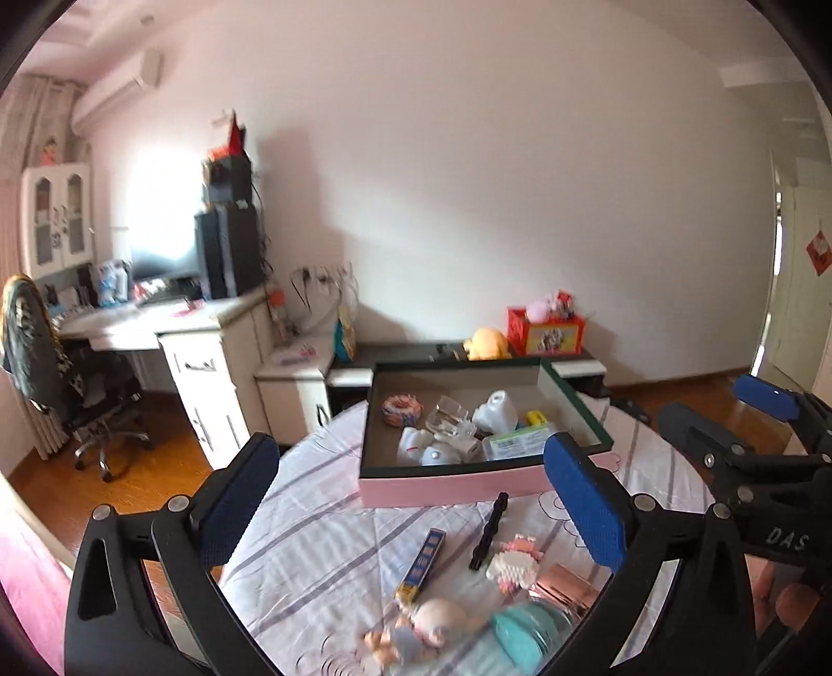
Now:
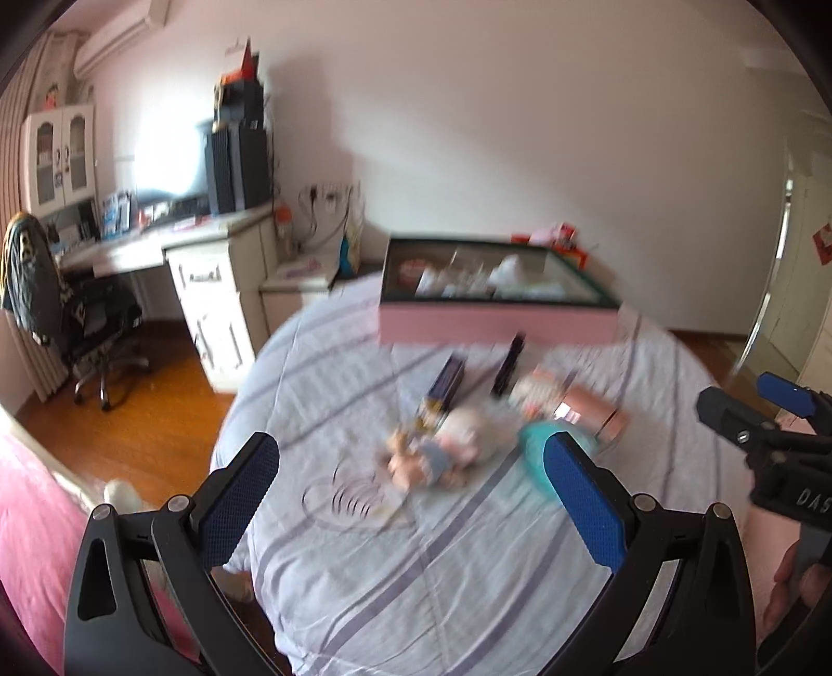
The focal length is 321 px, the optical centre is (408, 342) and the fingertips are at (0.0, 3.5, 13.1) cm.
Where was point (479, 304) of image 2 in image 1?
[459, 473]
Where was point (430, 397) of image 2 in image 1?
[406, 582]
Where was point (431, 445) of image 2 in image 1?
[405, 634]
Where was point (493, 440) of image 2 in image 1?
[461, 629]
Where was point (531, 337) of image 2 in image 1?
[516, 492]
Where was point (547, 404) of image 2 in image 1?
[522, 581]
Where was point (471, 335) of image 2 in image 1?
[453, 497]
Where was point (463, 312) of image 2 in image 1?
[444, 477]
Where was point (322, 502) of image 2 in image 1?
[313, 669]
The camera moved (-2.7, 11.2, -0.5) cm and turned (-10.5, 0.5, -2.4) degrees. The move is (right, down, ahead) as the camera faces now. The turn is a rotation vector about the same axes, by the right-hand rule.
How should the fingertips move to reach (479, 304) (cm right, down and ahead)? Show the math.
In image 1: (459, 473)
Lens distortion: too large to triangulate
Depth by eye ≈ 31.5 cm
Right of the camera = (x − centre x) × depth / focal length = (479 − 408) × 31.5 / 321 = 7.0 cm
Down from the camera = (y − centre y) × depth / focal length = (304 − 342) × 31.5 / 321 = -3.7 cm
From the fingertips = (right, down, depth) − fingertips = (7.0, -3.7, 31.5) − (0.0, 3.5, 13.1) = (7.0, -7.2, 18.4) cm
Between the fingers? no
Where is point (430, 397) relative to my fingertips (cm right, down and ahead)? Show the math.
In image 1: (406, 582)
Lens distortion: too large to triangulate
Depth by eye ≈ 24.5 cm
Right of the camera = (x − centre x) × depth / focal length = (430 − 408) × 24.5 / 321 = 1.7 cm
Down from the camera = (y − centre y) × depth / focal length = (397 − 342) × 24.5 / 321 = 4.2 cm
From the fingertips = (right, down, depth) − fingertips = (1.7, 4.2, 24.5) − (0.0, 3.5, 13.1) = (1.7, 0.7, 11.4) cm
Between the fingers? no
